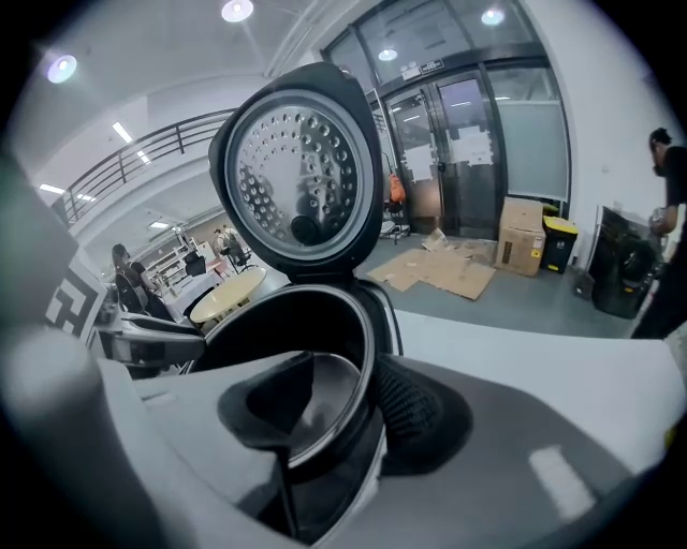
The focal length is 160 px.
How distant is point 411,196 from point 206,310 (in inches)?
122.00

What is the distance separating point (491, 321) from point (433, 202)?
2073mm

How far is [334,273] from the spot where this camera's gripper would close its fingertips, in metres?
0.11

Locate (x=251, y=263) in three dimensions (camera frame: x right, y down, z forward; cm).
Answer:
(-298.2, -39.0, 470.6)

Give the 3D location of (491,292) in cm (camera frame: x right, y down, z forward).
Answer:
(133.4, 15.3, 119.2)

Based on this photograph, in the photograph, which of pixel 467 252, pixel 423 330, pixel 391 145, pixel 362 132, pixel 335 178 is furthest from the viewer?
pixel 391 145

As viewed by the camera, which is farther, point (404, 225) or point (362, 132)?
point (404, 225)

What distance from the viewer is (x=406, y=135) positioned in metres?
1.99

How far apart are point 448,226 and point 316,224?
2.84 metres

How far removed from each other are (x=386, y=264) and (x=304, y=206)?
6.653 ft

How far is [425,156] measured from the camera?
78.26 inches

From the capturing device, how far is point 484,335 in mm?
273

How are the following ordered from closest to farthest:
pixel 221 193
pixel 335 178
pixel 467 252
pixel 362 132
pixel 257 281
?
pixel 362 132 → pixel 335 178 → pixel 221 193 → pixel 257 281 → pixel 467 252

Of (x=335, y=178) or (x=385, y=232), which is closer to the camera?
(x=335, y=178)

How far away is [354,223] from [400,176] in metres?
2.96

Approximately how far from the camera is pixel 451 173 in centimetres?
187.6

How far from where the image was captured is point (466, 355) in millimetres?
256

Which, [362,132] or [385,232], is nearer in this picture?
[362,132]

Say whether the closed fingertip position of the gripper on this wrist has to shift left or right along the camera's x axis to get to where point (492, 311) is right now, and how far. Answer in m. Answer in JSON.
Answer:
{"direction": "right", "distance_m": 1.196}

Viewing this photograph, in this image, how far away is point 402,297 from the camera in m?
1.51

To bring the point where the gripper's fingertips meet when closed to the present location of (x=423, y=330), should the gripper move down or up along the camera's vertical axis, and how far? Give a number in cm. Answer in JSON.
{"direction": "down", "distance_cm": 7.4}

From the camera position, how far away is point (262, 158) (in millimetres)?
174

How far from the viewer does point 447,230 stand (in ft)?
7.88

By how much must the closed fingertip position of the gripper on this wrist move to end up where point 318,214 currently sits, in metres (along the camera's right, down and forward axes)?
(-0.030, -0.134, 0.101)

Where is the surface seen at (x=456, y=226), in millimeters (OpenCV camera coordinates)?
(1782, -786, 2255)

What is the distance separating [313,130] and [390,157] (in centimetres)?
302.3

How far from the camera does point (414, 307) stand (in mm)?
1365
